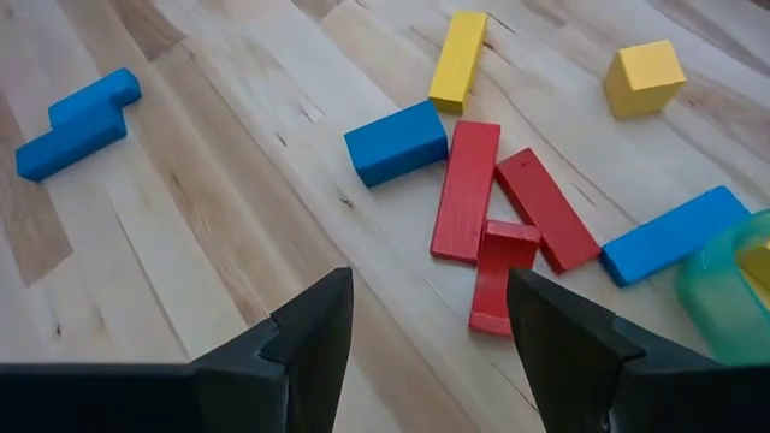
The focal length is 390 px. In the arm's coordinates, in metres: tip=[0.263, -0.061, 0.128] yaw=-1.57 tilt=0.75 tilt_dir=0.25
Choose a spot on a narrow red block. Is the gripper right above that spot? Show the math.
Narrow red block: at (466, 191)
Going straight down, the gripper lands at: (457, 328)
Gap right in the picture ≈ 0.010 m
Gap up in the picture ≈ 0.079 m
Picture right, in the arm's axes = (cos(yaw), sin(yaw)) = (cos(-1.57), sin(-1.57)) = (0.001, -1.000)
Picture up, in the arm's axes = (-sin(yaw), cos(yaw)) = (1.000, 0.001)
Move = gap right × picture right + gap up × picture up = 0.010 × (0.001, -1.000) + 0.079 × (1.000, 0.001) = (0.079, -0.010) m
New position = tip + move = (0.263, -0.061) + (0.079, -0.010) = (0.342, -0.071) m
Length of the move = √(0.079² + (-0.010)²) = 0.080 m
Lined up (within 0.02 m)? 0.080 ≥ 0.02, so no
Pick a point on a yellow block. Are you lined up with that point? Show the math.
Yellow block: at (455, 67)
Going straight down, the gripper lands at: (457, 328)
Gap right in the picture ≈ 0.009 m
Gap up in the picture ≈ 0.171 m
Picture right, in the arm's axes = (cos(yaw), sin(yaw)) = (cos(-1.57), sin(-1.57)) = (0.001, -1.000)
Picture up, in the arm's axes = (-sin(yaw), cos(yaw)) = (1.000, 0.001)
Move = gap right × picture right + gap up × picture up = 0.009 × (0.001, -1.000) + 0.171 × (1.000, 0.001) = (0.171, -0.009) m
New position = tip + move = (0.263, -0.061) + (0.171, -0.009) = (0.434, -0.070) m
Length of the move = √(0.171² + (-0.009)²) = 0.171 m
Lined up (within 0.02 m)? 0.171 ≥ 0.02, so no
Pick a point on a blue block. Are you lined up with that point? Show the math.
Blue block: at (397, 144)
Going straight down, the gripper lands at: (457, 328)
Gap right in the picture ≈ -0.029 m
Gap up in the picture ≈ 0.108 m
Picture right, in the arm's axes = (cos(yaw), sin(yaw)) = (cos(-1.57), sin(-1.57)) = (0.001, -1.000)
Picture up, in the arm's axes = (-sin(yaw), cos(yaw)) = (1.000, 0.001)
Move = gap right × picture right + gap up × picture up = -0.029 × (0.001, -1.000) + 0.108 × (1.000, 0.001) = (0.108, 0.029) m
New position = tip + move = (0.263, -0.061) + (0.108, 0.029) = (0.371, -0.032) m
Length of the move = √(0.108² + 0.029²) = 0.112 m
Lined up (within 0.02 m)? 0.112 ≥ 0.02, so no
